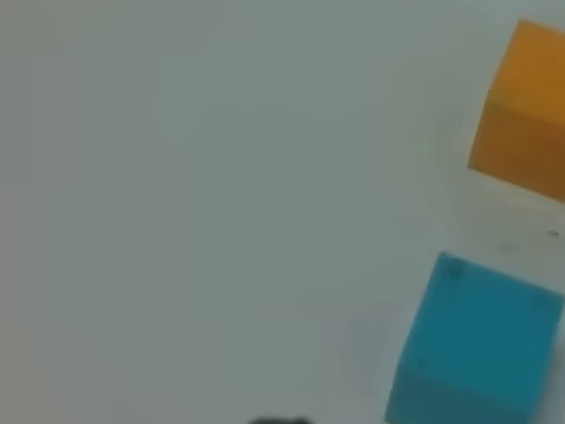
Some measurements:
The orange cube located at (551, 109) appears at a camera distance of 41.1 cm.
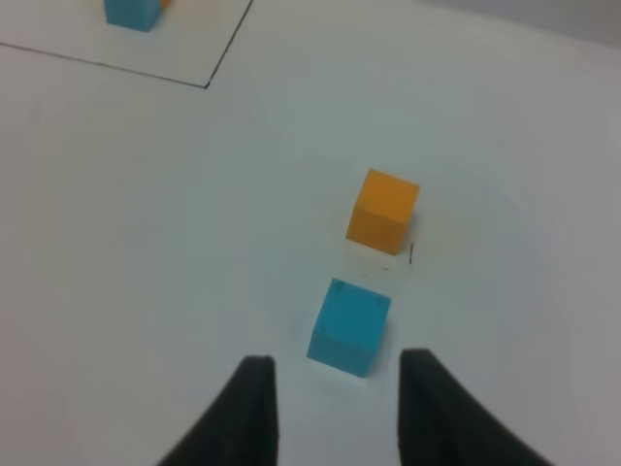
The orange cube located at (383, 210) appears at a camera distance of 41.9 cm.
